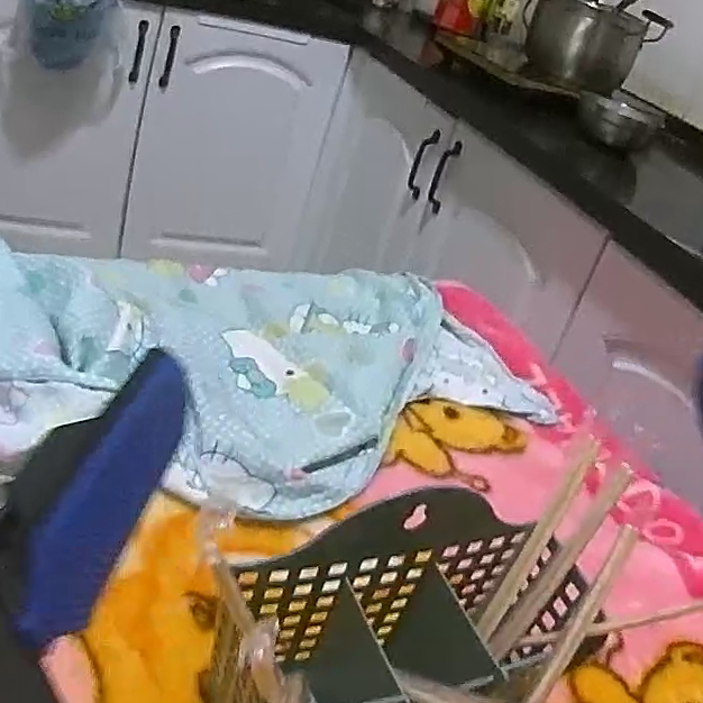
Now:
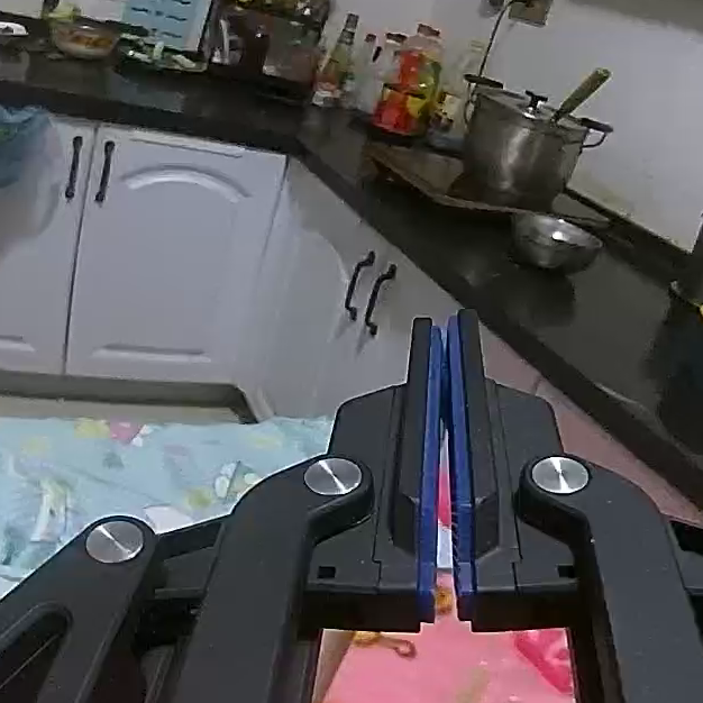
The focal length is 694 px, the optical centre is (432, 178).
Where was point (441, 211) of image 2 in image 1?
[509, 90]
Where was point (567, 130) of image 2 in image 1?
[630, 22]
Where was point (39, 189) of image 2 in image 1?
[104, 72]
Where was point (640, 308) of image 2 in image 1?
[700, 190]
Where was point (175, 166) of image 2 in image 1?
[240, 52]
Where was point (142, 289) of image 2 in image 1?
[201, 175]
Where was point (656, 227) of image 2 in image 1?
out of view
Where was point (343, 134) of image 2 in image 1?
[403, 31]
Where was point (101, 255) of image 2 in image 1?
[162, 140]
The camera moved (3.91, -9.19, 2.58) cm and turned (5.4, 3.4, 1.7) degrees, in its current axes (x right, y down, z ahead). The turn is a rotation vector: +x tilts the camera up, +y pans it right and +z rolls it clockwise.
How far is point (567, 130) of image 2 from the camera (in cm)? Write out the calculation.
Same point in image 1: (630, 22)
Lens distortion: too large to triangulate
Depth ≈ 123.3 cm
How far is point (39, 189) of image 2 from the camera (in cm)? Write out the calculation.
Same point in image 1: (104, 72)
Lens distortion: too large to triangulate
Depth ≈ 118.6 cm
